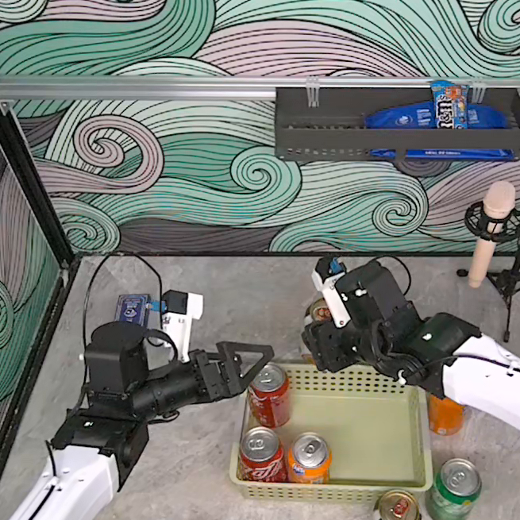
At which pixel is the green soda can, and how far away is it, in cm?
(454, 498), 78.5 cm
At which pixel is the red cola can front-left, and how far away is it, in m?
(262, 448), 0.830 m
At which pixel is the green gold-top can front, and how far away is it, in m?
(398, 513), 0.770 m
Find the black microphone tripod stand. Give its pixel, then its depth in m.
(511, 234), 0.949 m
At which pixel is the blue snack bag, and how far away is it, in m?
(483, 116), 0.939 m
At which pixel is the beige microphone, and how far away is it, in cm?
(501, 197), 91.7 cm
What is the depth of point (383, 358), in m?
0.63
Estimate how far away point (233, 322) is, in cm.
112.7
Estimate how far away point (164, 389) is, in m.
0.69
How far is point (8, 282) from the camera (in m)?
1.06
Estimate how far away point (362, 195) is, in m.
1.17
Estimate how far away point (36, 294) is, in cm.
117.1
